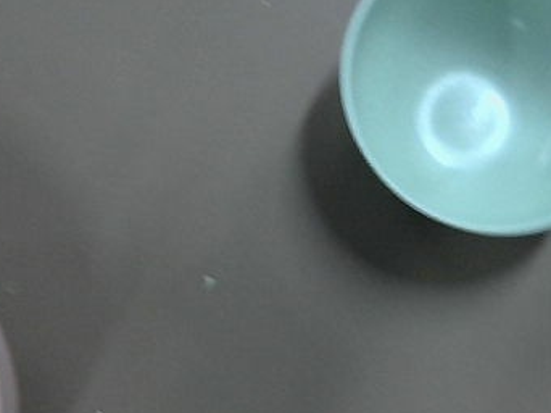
Operator: What's the z-distance of the point at <482, 352> from the camera? I need it in mm.
Robot: I'd say 359 millimetres.
Operator: please estimate depth for the point at <111, 186>
I need it in mm.
Robot: About 382 millimetres.
Operator: How far from the point at <271, 191> is the point at <261, 317>? I need it in mm.
Robot: I'd say 64 millimetres.
Operator: Say whether the point at <139, 287> is located less than 300 millimetres from the camera that shot this. (Y/N)
Robot: N
Operator: Along the viewing direction, how far away is the point at <91, 110>? I need it in mm.
Robot: Approximately 390 millimetres.
